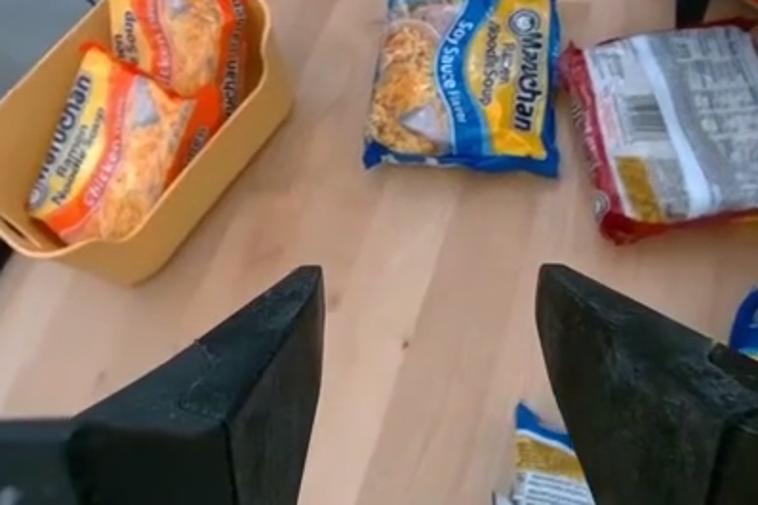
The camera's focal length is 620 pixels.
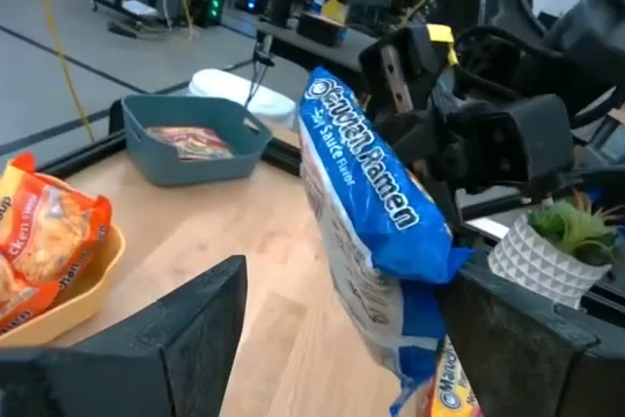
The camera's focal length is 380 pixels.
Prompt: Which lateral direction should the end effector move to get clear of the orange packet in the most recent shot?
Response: right

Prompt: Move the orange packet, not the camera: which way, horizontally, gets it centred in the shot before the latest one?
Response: right

